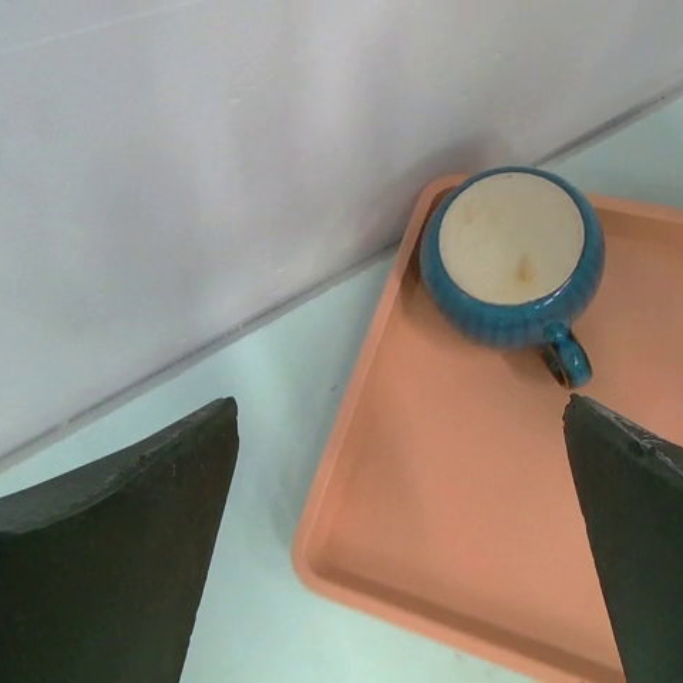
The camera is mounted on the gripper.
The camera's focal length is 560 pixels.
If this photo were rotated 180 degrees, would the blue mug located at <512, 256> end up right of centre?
no
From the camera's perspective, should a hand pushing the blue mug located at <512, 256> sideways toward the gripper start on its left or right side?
right
